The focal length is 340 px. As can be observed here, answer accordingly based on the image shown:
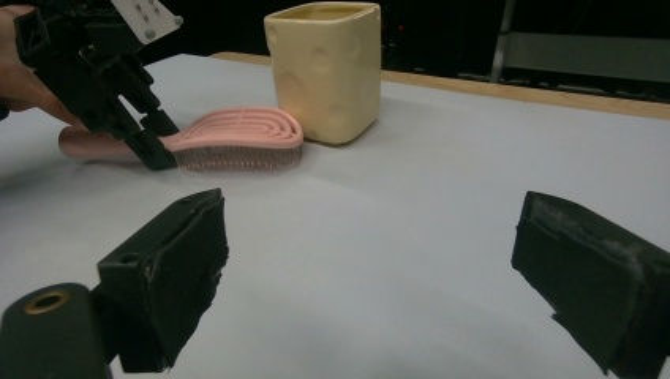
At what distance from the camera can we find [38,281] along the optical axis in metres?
0.217

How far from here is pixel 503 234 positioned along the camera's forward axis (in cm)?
21.9

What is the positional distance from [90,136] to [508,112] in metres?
0.404

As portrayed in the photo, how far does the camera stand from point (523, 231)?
87 millimetres

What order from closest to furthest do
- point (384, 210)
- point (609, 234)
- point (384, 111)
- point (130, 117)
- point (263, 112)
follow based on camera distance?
point (609, 234) < point (384, 210) < point (130, 117) < point (263, 112) < point (384, 111)

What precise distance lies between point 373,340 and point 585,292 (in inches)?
4.65

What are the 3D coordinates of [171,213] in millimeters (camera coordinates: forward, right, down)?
(79, -38, 6)

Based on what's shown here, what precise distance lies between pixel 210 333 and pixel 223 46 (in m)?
1.524

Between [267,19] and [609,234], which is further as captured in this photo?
[267,19]

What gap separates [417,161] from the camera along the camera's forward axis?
0.963ft

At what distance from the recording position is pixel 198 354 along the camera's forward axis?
171 millimetres

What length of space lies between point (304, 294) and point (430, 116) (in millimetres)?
247

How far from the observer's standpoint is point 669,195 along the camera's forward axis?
0.234 m

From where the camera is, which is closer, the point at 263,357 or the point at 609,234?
the point at 609,234

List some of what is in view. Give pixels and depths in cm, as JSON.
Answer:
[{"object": "pink brush", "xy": [229, 141], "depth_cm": 28.1}, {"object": "yellow cup", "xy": [326, 70], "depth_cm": 27.6}]

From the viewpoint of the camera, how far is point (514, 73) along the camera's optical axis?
1.563m

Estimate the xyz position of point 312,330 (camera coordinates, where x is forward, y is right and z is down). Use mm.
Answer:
(176, -11, 73)

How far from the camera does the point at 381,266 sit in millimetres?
206
